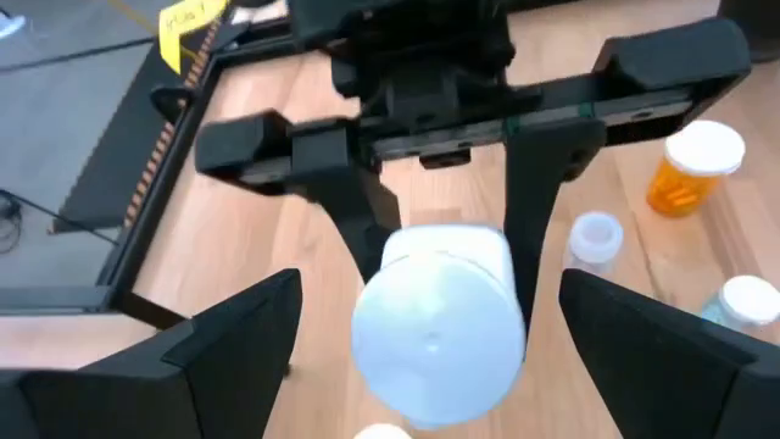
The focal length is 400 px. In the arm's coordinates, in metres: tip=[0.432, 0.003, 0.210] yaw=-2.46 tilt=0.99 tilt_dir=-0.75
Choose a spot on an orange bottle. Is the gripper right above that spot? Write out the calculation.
Orange bottle: at (705, 148)
Where the gripper would land: (429, 292)
Gap right in the picture ≈ 0.180 m
Gap up in the picture ≈ 0.149 m
Picture right, in the arm's axes = (cos(yaw), sin(yaw)) = (cos(-2.46), sin(-2.46)) = (-0.777, -0.630)
Picture up, in the arm's axes = (-sin(yaw), cos(yaw)) = (0.630, -0.777)
Move = gap right × picture right + gap up × picture up = 0.180 × (-0.777, -0.630) + 0.149 × (0.630, -0.777) = (-0.046, -0.229) m
Goal = tip + move = (0.432, 0.003) + (-0.046, -0.229) = (0.386, -0.226) m
Length of the move = √((-0.046)² + (-0.229)²) = 0.234 m
Lined up (within 0.02 m)? 0.234 ≥ 0.02, so no
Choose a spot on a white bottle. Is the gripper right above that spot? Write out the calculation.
White bottle: at (594, 245)
Where the gripper would land: (429, 292)
Gap right in the picture ≈ 0.094 m
Gap up in the picture ≈ 0.092 m
Picture right, in the arm's axes = (cos(yaw), sin(yaw)) = (cos(-2.46), sin(-2.46)) = (-0.777, -0.630)
Picture up, in the arm's axes = (-sin(yaw), cos(yaw)) = (0.630, -0.777)
Move = gap right × picture right + gap up × picture up = 0.094 × (-0.777, -0.630) + 0.092 × (0.630, -0.777) = (-0.015, -0.131) m
Goal = tip + move = (0.432, 0.003) + (-0.015, -0.131) = (0.417, -0.128) m
Length of the move = √((-0.015)² + (-0.131)²) = 0.132 m
Lined up (within 0.02 m)? 0.132 ≥ 0.02, so no
